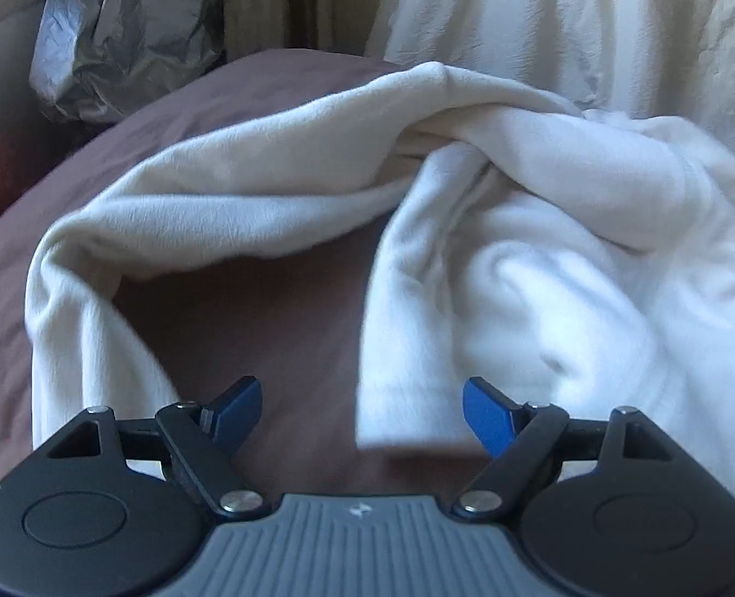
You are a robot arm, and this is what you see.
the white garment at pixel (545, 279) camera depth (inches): 7.8
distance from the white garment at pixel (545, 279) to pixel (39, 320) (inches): 9.5
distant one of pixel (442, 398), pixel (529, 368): pixel (529, 368)
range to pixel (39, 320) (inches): 5.2
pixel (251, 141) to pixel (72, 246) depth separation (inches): 1.5
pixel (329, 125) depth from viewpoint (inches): 8.3
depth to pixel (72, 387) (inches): 5.2
